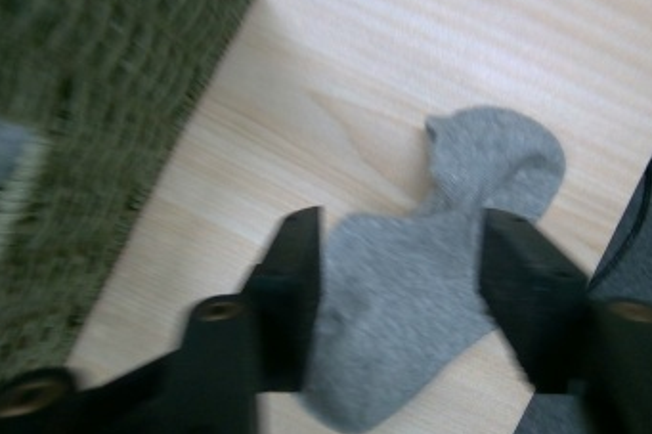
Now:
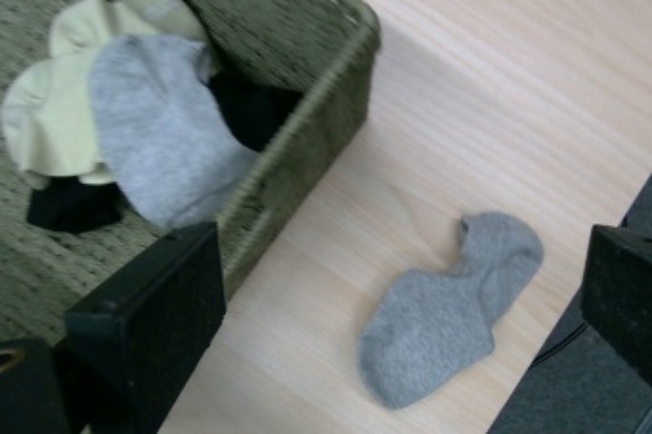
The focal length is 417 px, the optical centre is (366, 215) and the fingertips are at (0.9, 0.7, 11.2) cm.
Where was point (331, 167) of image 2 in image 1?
[215, 76]
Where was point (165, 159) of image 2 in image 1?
out of view
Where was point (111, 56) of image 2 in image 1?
out of view
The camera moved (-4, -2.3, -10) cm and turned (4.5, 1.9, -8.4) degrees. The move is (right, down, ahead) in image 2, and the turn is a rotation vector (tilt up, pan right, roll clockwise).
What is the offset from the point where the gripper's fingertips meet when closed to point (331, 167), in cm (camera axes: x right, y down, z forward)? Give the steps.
Same point in image 1: (215, 76)
Lens distortion: small
With the camera's turn undone = (215, 76) rotated by (-4.5, -1.9, 8.4) degrees = (223, 89)
Parallax in x = 223 - 331 = -108 px
Pixels from centre = 223 - 366 = -143 px
Depth = (focal length * move right - pixels from centre * move ahead) / parallax = (417 * (-4) - (-143) * (-10)) / (-108) = (-1668 - 1430) / (-108) = -3098 / (-108) = 28.7 cm
Right of the camera = (x - centre x) * depth / focal length = (331 - 366) * 28.7 / 417 = -2.4 cm
Down from the camera = (y - centre y) * depth / focal length = (167 - 215) * 28.7 / 417 = -3.3 cm
Offset = (right, down, depth) - fingertips = (-2.4, -3.3, 28.7) - (0.9, 0.7, 11.2) = (-3.3, -4.0, 17.5) cm
Between the fingers? no
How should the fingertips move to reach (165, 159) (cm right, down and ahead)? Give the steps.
Same point in image 1: out of view, so can't triangulate
Depth by eye: about 21.9 cm
Right of the camera = (x - centre x) * depth / focal length = (165 - 366) * 21.9 / 417 = -10.6 cm
Down from the camera = (y - centre y) * depth / focal length = (159 - 215) * 21.9 / 417 = -2.9 cm
Offset = (right, down, depth) - fingertips = (-10.6, -2.9, 21.9) - (0.9, 0.7, 11.2) = (-11.5, -3.6, 10.7) cm
Between the fingers? no
